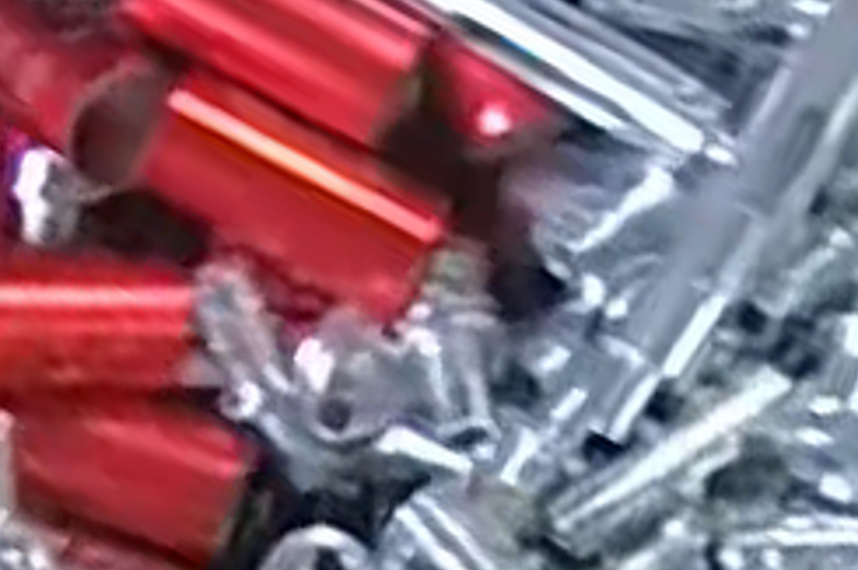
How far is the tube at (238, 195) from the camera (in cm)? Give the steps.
Endpoints: (88, 119), (416, 295)
Physical size ≈ 7.8 cm
Apparent size = √((416 - 88)² + (295 - 119)²) = 372 px
Focal length ≈ 2290 px
Depth = focal length · physical size / apparent size = 2290 · 7.8 / 372 = 48.0 cm
